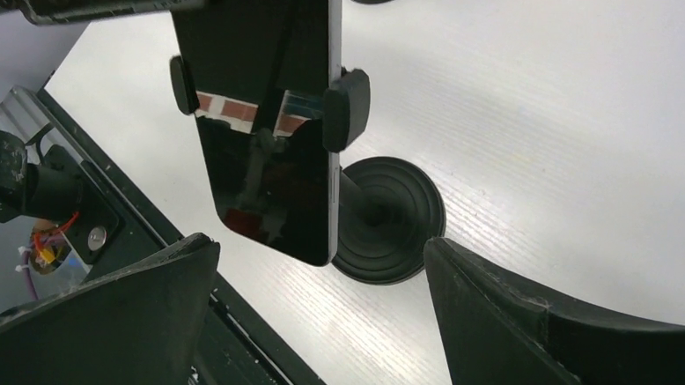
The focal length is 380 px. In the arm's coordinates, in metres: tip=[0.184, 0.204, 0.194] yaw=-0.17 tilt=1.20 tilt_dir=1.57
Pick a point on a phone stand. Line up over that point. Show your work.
Phone stand: at (393, 210)
Going straight down, the gripper lands at: (340, 247)
Offset right in the picture ≈ -0.008 m (measured parallel to the ground, though from here the point appears right of the landing spot)
Offset up in the picture ≈ 0.054 m
Picture right, in the arm's axes = (cos(yaw), sin(yaw)) = (cos(-0.17), sin(-0.17)) = (0.986, -0.169)
Picture up, in the arm's axes = (-sin(yaw), cos(yaw)) = (0.169, 0.986)
Move = offset right × picture right + offset up × picture up = -0.008 × (0.986, -0.169) + 0.054 × (0.169, 0.986) = (0.001, 0.055) m
Target = tip + move = (0.184, 0.204) + (0.001, 0.055) = (0.185, 0.259) m
Distance to move = √(0.001² + 0.055²) = 0.055 m
Already lined up (within 0.02 m)? 0.055 ≥ 0.02, so no
